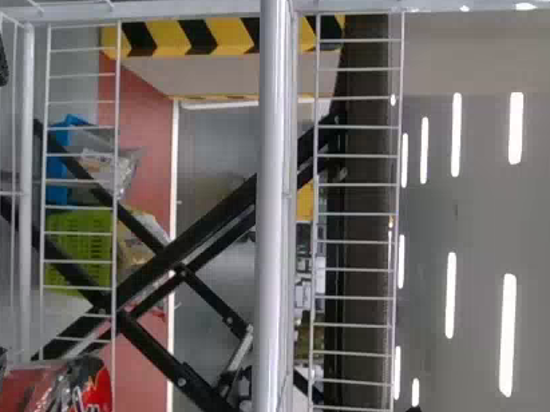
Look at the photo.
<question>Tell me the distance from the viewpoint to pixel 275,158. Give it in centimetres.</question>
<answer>24.5</answer>
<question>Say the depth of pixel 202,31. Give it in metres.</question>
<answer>1.539</answer>
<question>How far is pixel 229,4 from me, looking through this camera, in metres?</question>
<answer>0.493</answer>
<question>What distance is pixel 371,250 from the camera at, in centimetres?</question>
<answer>51.0</answer>
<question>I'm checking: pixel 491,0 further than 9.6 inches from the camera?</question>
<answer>yep</answer>
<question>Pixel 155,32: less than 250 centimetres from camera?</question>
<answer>yep</answer>
